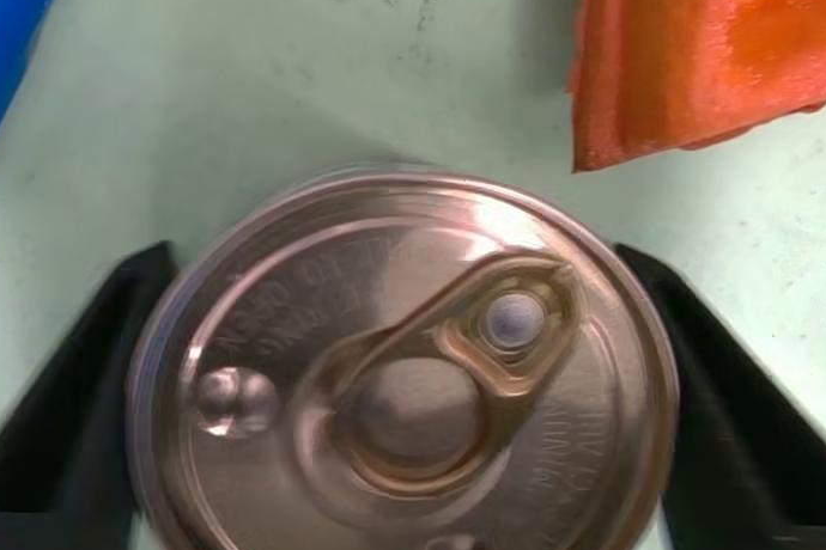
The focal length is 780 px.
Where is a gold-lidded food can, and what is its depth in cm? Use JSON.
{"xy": [405, 393], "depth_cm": 9.2}
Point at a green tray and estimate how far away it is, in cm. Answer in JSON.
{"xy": [309, 25], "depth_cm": 11.3}
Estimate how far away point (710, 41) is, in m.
0.083
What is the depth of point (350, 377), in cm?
9.2
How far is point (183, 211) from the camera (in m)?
0.121
